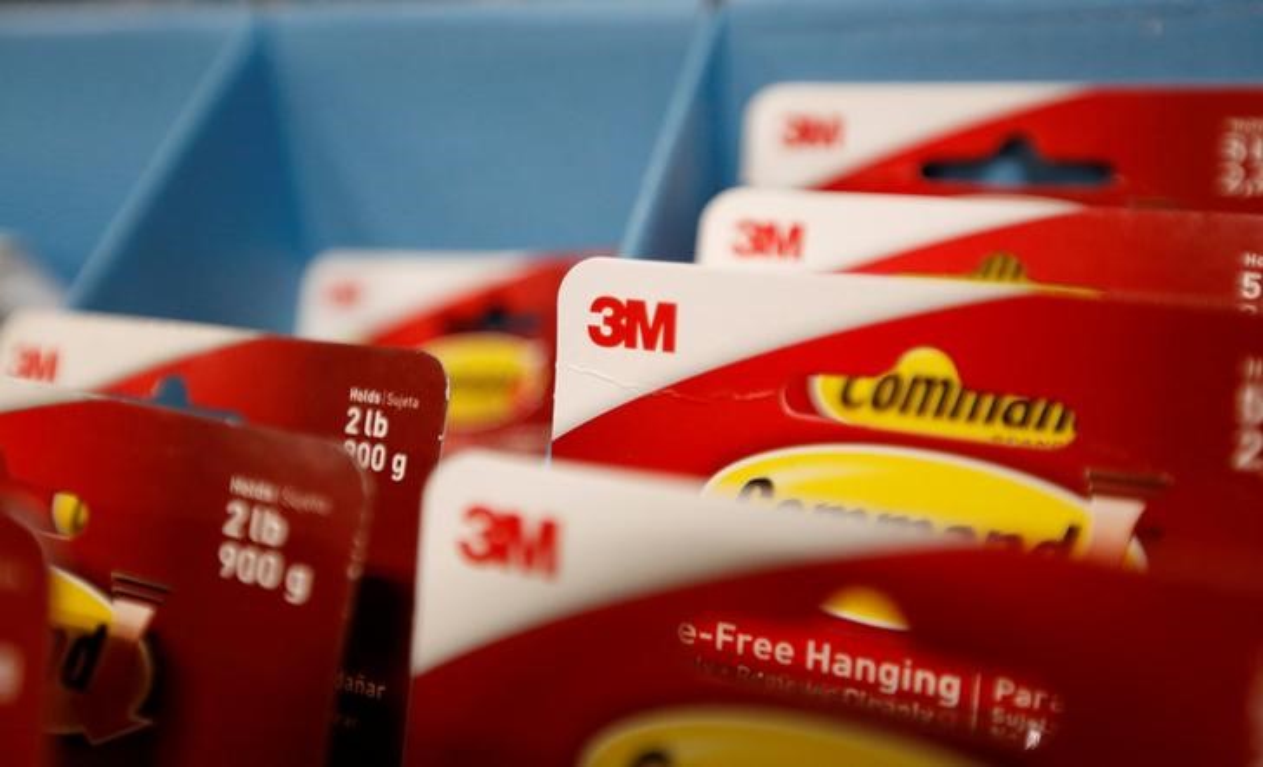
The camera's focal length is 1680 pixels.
the hang hole at pixel x=1019, y=169 major axis length:
34mm
the yellow label at pixel x=932, y=497 range from camera:
228mm
length estimate for the 3m logo at pixel x=510, y=542:
11mm
the yellow label at pixel x=932, y=497 tip-to-tip length:
56mm
camera depth of the hang hole at pixel x=1019, y=169:
295mm
